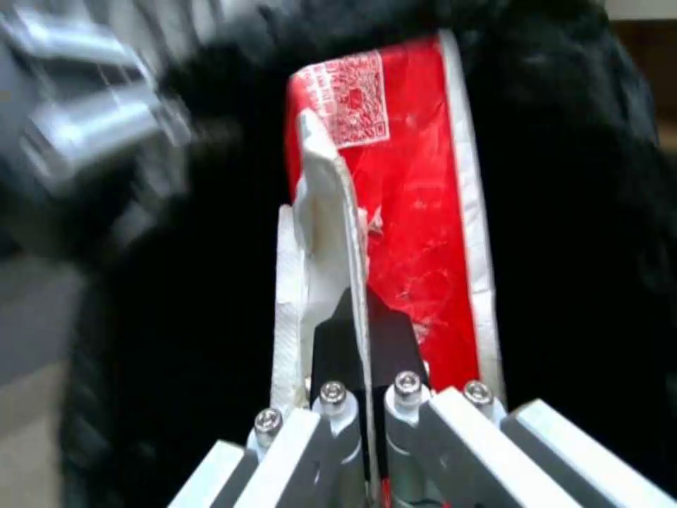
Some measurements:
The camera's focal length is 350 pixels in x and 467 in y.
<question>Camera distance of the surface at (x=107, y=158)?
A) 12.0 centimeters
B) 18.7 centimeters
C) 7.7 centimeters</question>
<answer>A) 12.0 centimeters</answer>
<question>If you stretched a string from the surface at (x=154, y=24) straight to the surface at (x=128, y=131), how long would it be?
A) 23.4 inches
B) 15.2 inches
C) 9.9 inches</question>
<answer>B) 15.2 inches</answer>
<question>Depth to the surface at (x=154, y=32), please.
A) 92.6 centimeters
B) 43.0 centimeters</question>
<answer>B) 43.0 centimeters</answer>
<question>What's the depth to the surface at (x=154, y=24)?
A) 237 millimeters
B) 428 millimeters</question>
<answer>B) 428 millimeters</answer>
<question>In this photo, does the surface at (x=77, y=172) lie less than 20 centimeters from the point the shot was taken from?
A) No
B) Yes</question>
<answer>B) Yes</answer>
